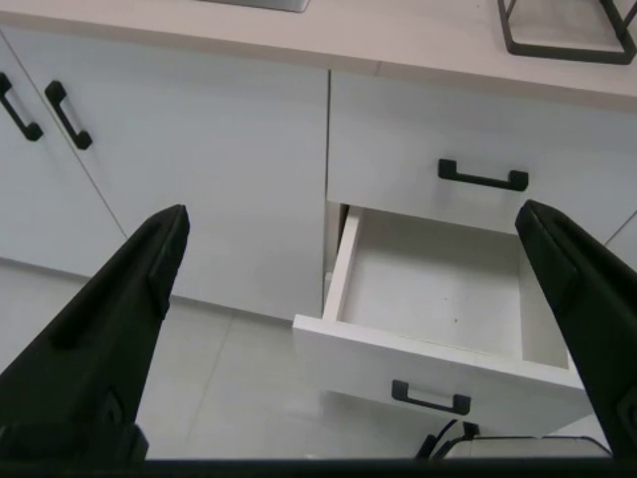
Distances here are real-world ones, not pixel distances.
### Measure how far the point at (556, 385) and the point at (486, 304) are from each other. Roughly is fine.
Around 9 inches

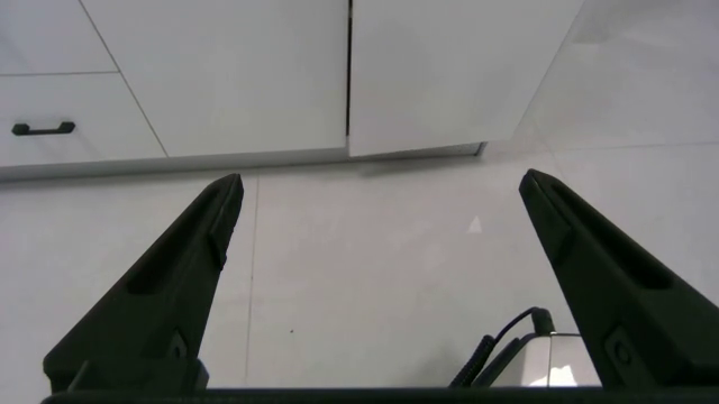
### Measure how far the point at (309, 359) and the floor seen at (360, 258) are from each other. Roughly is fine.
Around 8 inches

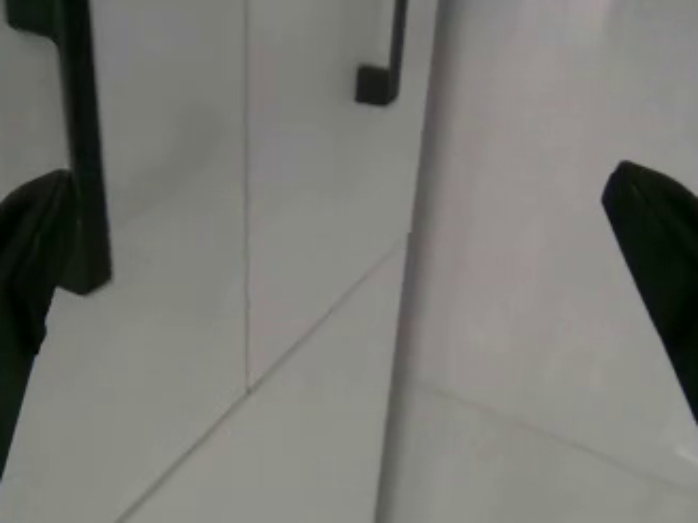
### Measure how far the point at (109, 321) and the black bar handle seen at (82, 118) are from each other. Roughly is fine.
Around 3 inches

